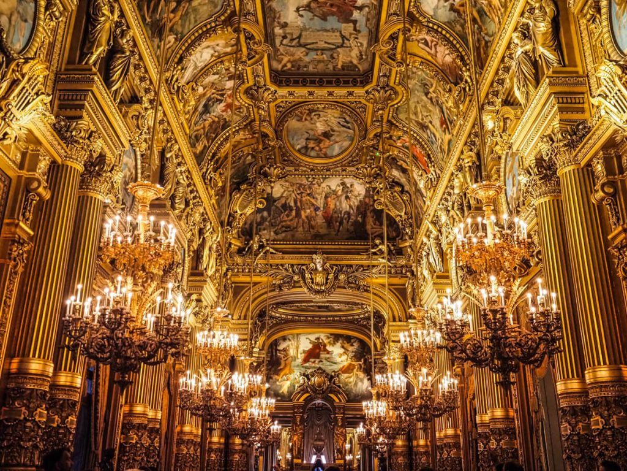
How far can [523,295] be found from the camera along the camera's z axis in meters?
11.2

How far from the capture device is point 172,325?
696 centimetres

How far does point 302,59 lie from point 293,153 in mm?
4613

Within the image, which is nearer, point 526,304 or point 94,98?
point 94,98

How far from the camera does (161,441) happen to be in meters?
13.8

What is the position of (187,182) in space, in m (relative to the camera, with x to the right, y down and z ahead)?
(-3.19, -1.34, 15.63)

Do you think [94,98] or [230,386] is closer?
[94,98]

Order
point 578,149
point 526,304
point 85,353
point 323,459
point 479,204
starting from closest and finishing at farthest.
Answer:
1. point 85,353
2. point 578,149
3. point 526,304
4. point 479,204
5. point 323,459

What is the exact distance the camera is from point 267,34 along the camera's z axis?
15.0m

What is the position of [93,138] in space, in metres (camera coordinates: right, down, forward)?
(-3.17, -1.40, 8.89)

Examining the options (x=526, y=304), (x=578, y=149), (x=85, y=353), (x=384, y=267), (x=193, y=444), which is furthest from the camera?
(x=384, y=267)

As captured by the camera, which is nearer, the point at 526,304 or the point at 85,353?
the point at 85,353

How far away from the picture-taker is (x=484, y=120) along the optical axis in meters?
12.2

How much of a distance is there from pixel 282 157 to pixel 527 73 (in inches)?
475

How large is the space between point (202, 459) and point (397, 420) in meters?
6.93

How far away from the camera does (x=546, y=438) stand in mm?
9836

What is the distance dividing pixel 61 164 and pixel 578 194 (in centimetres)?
686

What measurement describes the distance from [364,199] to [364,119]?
16.3 ft

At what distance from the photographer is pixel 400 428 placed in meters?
13.8

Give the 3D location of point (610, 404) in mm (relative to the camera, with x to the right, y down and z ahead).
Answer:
(3406, 1933, 7059)

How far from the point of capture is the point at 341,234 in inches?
929

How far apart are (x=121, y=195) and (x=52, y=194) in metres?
3.28

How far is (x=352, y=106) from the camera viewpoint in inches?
703
